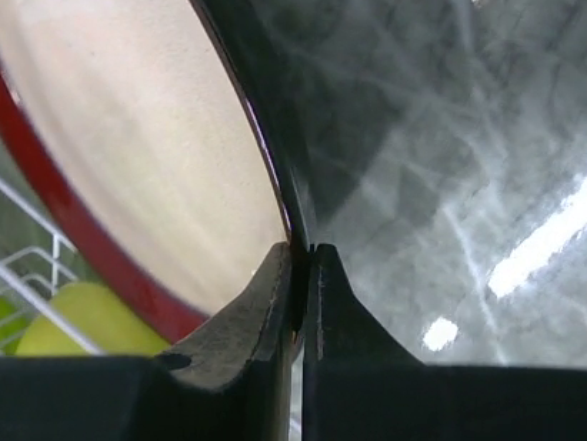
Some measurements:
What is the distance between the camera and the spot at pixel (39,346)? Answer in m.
About 0.260 m.
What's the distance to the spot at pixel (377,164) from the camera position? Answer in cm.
About 17.9 cm.
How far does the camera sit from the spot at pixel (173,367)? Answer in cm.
About 7.2 cm.
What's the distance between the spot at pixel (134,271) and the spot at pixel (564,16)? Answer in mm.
About 196 mm.
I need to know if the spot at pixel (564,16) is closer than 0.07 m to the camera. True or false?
False.
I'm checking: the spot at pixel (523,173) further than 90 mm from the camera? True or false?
True.
